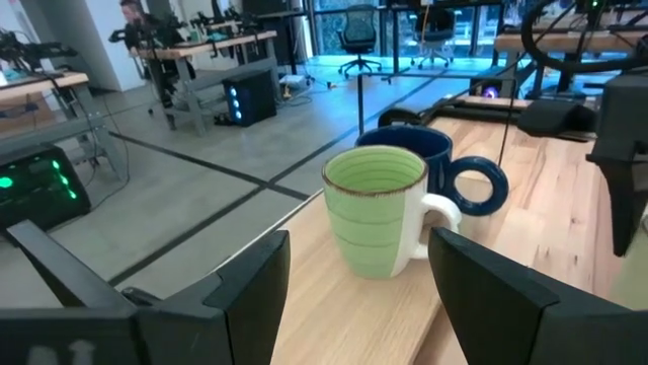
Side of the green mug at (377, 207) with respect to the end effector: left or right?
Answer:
With respect to the fingers, the green mug at (377, 207) is located on the right.
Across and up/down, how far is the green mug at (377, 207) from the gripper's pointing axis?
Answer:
The sideways and vertical offset from the gripper's axis to the green mug at (377, 207) is 2.7 cm right and 4.4 cm down.
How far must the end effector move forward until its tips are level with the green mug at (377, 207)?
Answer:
Measured along the approach axis, the fingertips are short of the green mug at (377, 207) by 13.2 cm.
